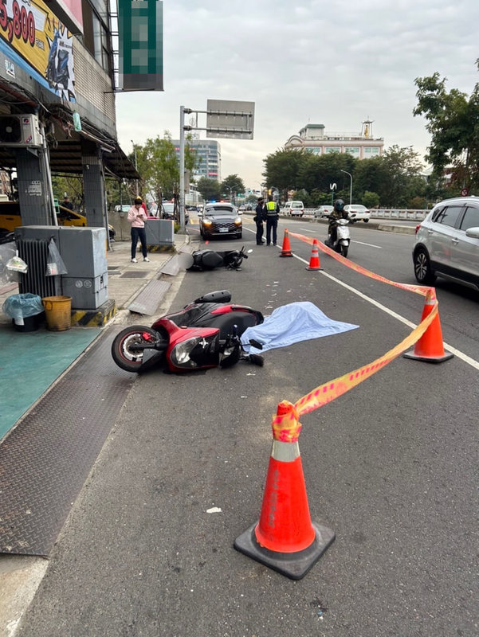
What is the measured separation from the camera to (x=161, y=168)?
3575 cm

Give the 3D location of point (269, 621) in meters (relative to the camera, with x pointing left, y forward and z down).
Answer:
(-0.13, 2.09, 1.34)

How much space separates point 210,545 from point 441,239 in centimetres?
825

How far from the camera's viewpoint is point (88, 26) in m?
16.4

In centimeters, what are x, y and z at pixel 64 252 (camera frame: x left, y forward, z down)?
(254, 689, -97)

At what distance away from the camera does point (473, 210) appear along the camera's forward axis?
8594 millimetres

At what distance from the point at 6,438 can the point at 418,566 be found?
3.05 meters

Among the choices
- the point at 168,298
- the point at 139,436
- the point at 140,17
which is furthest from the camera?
the point at 140,17

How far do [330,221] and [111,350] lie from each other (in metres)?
11.4

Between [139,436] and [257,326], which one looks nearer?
[139,436]

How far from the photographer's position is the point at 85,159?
16.8 m

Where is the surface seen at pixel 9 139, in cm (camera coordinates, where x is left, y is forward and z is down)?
(495, 1021, -385)

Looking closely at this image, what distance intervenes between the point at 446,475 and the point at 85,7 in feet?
60.8

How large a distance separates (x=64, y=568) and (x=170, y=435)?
149cm

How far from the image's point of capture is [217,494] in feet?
9.93

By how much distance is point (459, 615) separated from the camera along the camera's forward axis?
2119 millimetres

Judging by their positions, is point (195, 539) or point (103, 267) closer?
point (195, 539)

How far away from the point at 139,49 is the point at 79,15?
9.54ft

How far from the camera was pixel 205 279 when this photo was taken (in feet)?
39.8

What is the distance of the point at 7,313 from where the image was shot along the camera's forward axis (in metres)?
6.59

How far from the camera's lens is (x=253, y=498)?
9.75 ft

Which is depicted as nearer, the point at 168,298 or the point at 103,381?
the point at 103,381

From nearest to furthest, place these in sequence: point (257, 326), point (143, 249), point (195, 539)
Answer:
point (195, 539), point (257, 326), point (143, 249)
